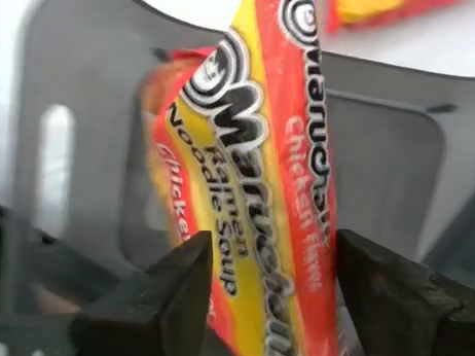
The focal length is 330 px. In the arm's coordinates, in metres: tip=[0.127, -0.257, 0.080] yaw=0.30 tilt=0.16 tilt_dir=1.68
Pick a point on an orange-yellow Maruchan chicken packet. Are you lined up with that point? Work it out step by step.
Orange-yellow Maruchan chicken packet: at (233, 99)
Where the gripper would land: (273, 246)
Error right in the picture ~ -0.013 m
Error up in the picture ~ 0.046 m
Picture right, in the arm's axes = (cos(yaw), sin(yaw)) = (cos(0.30), sin(0.30)) = (0.955, 0.296)
Picture up, in the arm's axes = (-sin(yaw), cos(yaw)) = (-0.296, 0.955)
Move = error right * picture right + error up * picture up = -0.013 * (0.955, 0.296) + 0.046 * (-0.296, 0.955) = (-0.026, 0.040) m
Target = tip + move = (0.127, -0.257) + (-0.026, 0.040) = (0.101, -0.217) m
Distance to move = sqrt((-0.026)**2 + 0.040**2) = 0.048 m
Lined up (within 0.02 m)? 0.048 >= 0.02, so no
